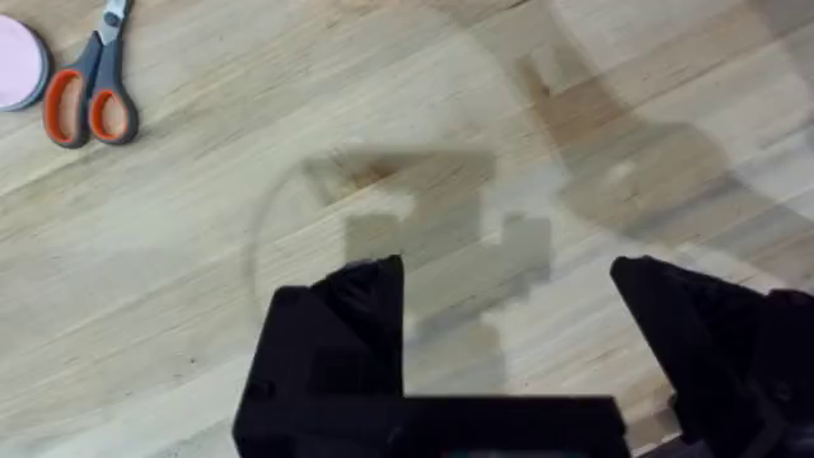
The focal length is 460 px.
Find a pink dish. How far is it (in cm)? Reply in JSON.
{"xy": [19, 64], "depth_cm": 40.6}
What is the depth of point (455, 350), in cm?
44.9
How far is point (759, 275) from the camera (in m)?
0.46
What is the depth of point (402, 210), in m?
0.44
